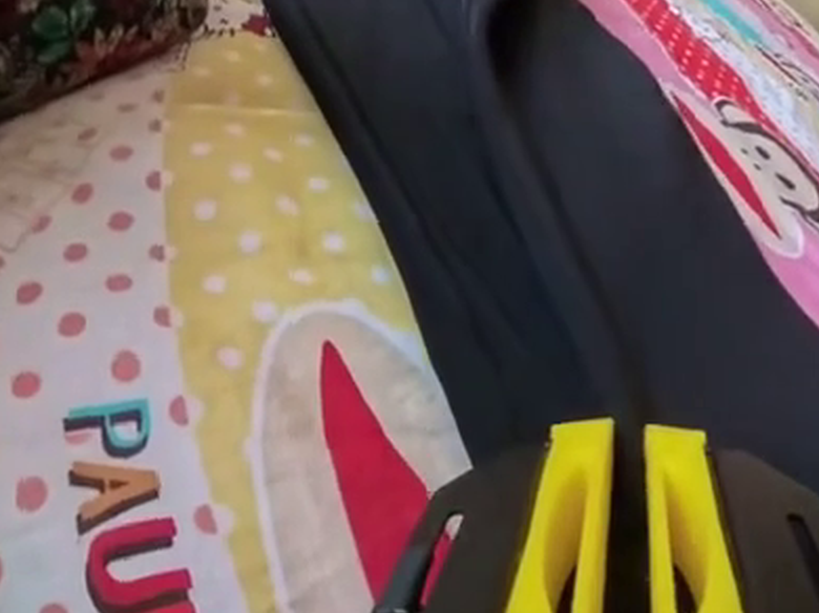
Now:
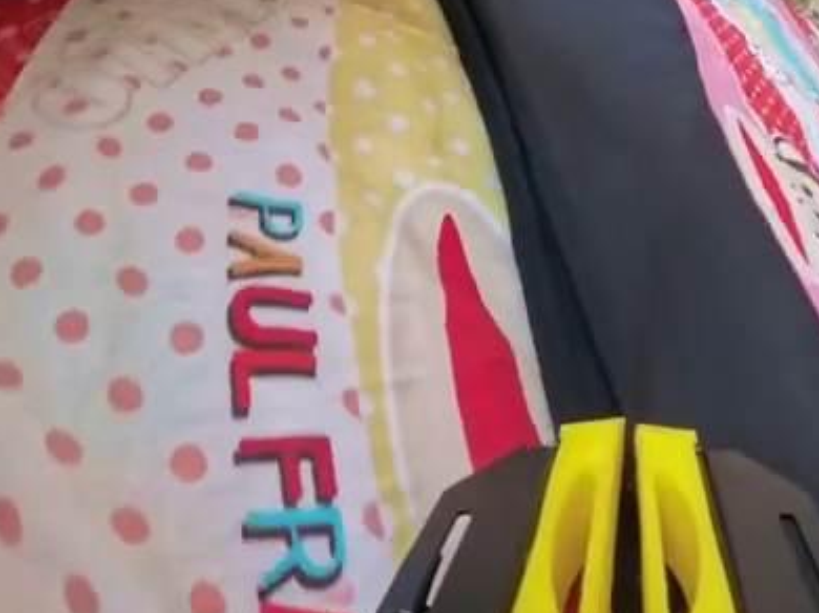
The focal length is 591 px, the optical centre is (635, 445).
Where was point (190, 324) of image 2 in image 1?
[52, 605]
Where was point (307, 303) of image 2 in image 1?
[170, 533]
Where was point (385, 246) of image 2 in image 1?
[251, 416]
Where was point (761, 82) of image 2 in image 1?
[691, 45]
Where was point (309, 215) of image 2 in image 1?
[156, 409]
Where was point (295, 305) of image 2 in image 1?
[156, 541]
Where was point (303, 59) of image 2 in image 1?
[132, 199]
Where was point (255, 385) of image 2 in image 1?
out of view
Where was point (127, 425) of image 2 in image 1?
out of view
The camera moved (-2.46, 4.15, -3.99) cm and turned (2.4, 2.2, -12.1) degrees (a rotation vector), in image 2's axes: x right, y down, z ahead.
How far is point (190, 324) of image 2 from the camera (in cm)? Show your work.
Same point in image 1: (52, 605)
Lens distortion: too large to triangulate
Depth ≈ 12.3 cm
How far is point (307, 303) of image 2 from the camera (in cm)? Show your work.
Same point in image 1: (170, 533)
Lens distortion: too large to triangulate
Depth ≈ 15.0 cm
